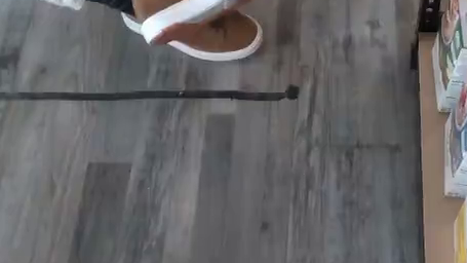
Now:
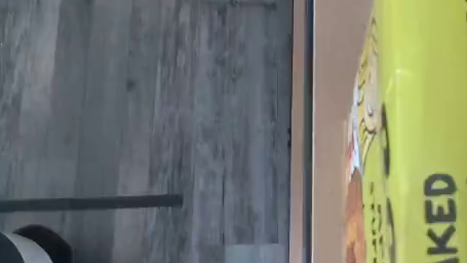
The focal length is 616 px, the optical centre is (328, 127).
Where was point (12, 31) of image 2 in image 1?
[159, 176]
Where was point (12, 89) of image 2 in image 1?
[157, 231]
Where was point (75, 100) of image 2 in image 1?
[214, 241]
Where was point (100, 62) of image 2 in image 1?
[237, 204]
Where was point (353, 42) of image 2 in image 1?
out of view
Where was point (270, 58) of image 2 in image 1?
[397, 198]
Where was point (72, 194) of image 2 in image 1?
out of view
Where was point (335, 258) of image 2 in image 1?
out of view
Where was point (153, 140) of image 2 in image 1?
out of view
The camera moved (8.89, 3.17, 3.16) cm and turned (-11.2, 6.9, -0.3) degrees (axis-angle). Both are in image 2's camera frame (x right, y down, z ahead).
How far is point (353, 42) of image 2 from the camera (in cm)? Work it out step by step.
In image 1: out of view, so can't triangulate
Depth by eye ≈ 30.9 cm
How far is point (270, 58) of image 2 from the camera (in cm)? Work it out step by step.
In image 1: (397, 198)
Lens distortion: small
Without the rotation = (397, 198) rotated by (11.2, -6.9, 0.3) degrees = (322, 77)
Parallax in x = 322 - 270 = 52 px
Pixels from centre = 322 - 328 = -6 px
Depth = (focal length · move right - pixels from centre · move ahead) / parallax = (616 · 8.89 - (-6) · 3.16) / 52 = (5476.24 - (-18.96)) / 52 = 5495.2 / 52 = 105.7 cm
